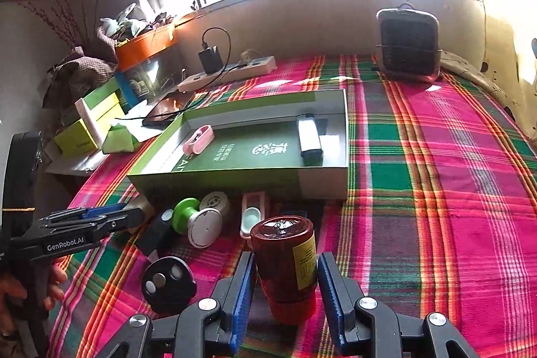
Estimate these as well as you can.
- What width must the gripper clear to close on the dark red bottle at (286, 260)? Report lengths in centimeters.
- roughly 2.8 cm
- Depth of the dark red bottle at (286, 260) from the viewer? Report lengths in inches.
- Around 4.1 in.
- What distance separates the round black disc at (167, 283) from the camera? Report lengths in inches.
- Approximately 5.8 in.
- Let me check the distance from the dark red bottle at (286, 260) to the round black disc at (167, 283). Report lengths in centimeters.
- Roughly 10.2 cm.
